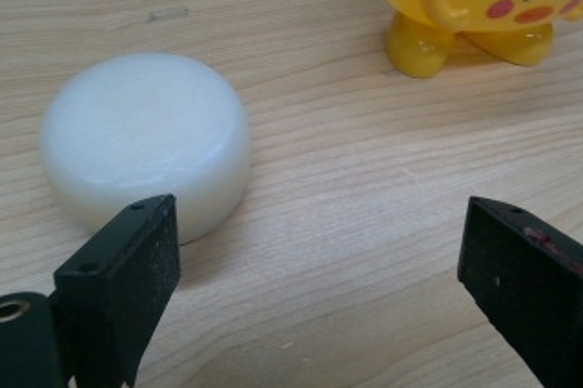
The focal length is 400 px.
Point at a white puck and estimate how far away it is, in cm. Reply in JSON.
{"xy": [144, 146], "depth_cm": 11.5}
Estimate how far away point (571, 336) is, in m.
0.064
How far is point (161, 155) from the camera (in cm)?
11.4
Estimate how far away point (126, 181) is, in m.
0.111
